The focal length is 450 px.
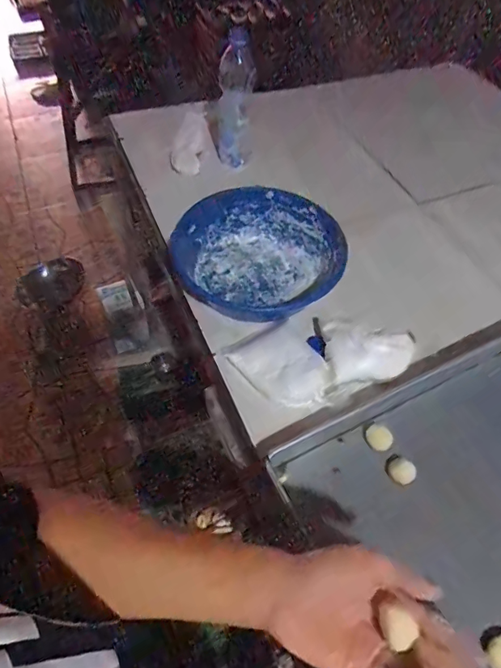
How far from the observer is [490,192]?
684mm

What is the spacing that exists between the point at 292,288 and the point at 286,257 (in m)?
0.07

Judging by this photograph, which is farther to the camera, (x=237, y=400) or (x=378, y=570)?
(x=237, y=400)

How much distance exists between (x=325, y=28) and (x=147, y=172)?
40.7 centimetres

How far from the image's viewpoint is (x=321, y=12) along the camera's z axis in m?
0.74

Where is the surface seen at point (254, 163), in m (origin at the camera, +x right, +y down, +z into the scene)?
(0.008, -0.355, 0.933)

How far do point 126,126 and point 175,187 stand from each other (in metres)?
0.16

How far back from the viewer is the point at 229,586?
370mm

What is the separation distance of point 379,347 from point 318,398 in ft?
0.37

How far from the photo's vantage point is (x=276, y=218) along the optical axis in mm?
776

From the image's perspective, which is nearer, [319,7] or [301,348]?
[301,348]

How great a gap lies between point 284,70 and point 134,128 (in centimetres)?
29.2

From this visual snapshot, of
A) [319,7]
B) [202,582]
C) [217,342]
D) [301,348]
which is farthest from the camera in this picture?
[319,7]

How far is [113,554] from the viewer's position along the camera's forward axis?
0.38 m

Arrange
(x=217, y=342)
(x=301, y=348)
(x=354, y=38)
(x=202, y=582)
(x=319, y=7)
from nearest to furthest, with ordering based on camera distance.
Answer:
(x=202, y=582) < (x=301, y=348) < (x=217, y=342) < (x=319, y=7) < (x=354, y=38)

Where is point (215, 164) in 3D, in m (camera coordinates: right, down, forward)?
(-0.071, -0.345, 0.912)

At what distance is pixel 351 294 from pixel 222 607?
521 millimetres

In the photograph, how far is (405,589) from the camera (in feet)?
1.21

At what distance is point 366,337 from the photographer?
24.12 inches

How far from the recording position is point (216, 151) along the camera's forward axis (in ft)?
2.92

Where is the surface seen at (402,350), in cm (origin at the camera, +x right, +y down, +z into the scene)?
(20.7, 2.3, 61.1)

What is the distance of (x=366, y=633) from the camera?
1.187 ft

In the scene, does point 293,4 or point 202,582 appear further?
point 293,4
